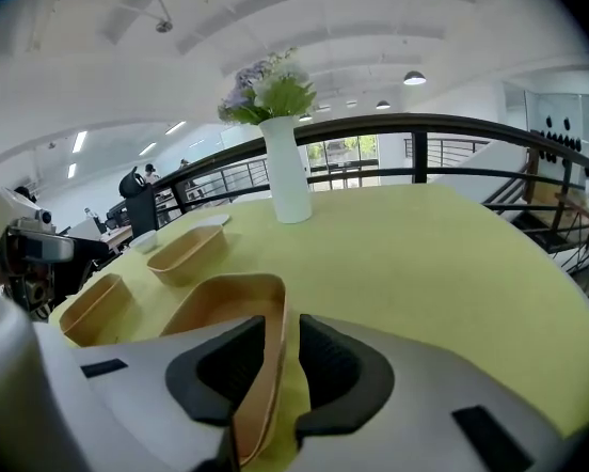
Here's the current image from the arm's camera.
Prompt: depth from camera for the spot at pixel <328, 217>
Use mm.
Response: 382 mm

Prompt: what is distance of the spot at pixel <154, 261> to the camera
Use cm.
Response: 26.0 cm

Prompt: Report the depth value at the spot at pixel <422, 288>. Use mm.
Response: 164 mm

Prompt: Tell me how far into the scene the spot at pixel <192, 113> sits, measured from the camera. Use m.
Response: 2.444 m

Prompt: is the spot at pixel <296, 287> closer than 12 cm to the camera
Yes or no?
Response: no

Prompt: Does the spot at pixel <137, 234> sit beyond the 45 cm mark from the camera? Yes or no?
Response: yes

